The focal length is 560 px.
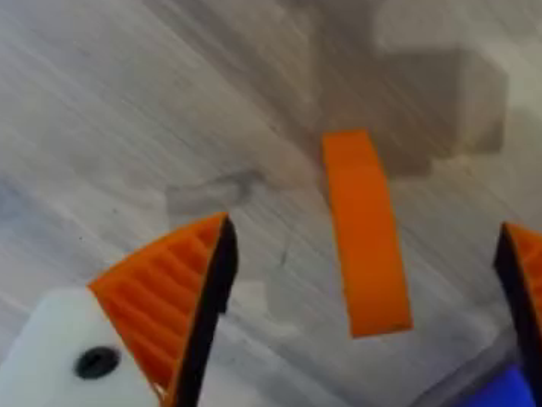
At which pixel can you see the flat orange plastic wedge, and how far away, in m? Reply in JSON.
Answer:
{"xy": [364, 229], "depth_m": 0.175}

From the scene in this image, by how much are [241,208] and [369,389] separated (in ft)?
0.395

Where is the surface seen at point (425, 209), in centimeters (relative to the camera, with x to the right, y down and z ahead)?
(7.1, 0.3, 25.0)

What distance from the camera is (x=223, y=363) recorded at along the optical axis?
11.10 inches

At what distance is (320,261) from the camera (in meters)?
0.261

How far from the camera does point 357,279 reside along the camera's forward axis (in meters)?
0.169

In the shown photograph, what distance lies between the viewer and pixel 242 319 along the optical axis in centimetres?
27.3

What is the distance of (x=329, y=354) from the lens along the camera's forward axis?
279mm

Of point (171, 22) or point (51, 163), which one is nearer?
point (171, 22)

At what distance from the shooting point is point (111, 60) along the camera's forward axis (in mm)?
232

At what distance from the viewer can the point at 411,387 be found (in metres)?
0.285

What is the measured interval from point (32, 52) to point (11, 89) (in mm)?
17

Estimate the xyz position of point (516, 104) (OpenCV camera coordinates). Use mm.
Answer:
(107, -44, 231)

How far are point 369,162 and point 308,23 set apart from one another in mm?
65

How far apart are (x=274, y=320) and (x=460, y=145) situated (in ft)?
0.398

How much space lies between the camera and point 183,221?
0.837 feet

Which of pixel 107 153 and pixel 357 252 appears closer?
pixel 357 252
